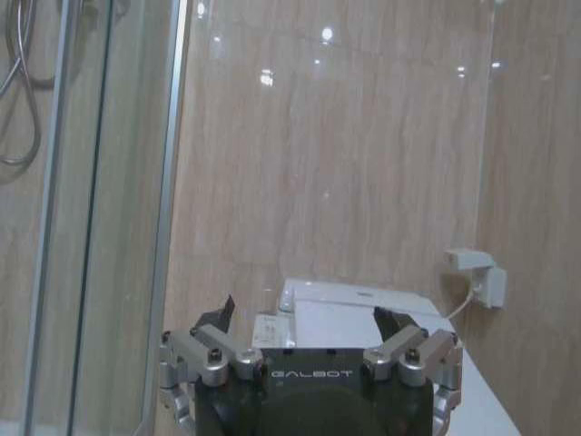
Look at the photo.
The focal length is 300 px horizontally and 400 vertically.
> The surface at (x=237, y=195) and the lid near (x=349, y=325): distance? No need to be exact. Tell me briefly.
My estimate is 49 cm.
> Which of the lid near (x=349, y=325) and the surface at (x=333, y=89) is at the front, depth-wise? Tell me briefly.
the lid near (x=349, y=325)
> What is the distance between the camera and the surface at (x=561, y=131)? No need to be exact. Tell me briefly.
Roughly 77 cm.
> The surface at (x=324, y=107) is how far from the camera? No need to be exact. Tell me briefly.
Close to 99 cm.
> What's the distance from my viewpoint to the surface at (x=237, y=195)? No need to be exact. Tell me briefly.
Close to 94 cm.
> From where this photo was taken, how far away is the surface at (x=411, y=40)? No need to be exact. Tell me briefly.
Somewhere near 103 cm.
> What's the length of the vector from the surface at (x=324, y=107) to the surface at (x=532, y=42)? No need to be exact. Tell me briefly.
About 67 cm apart.
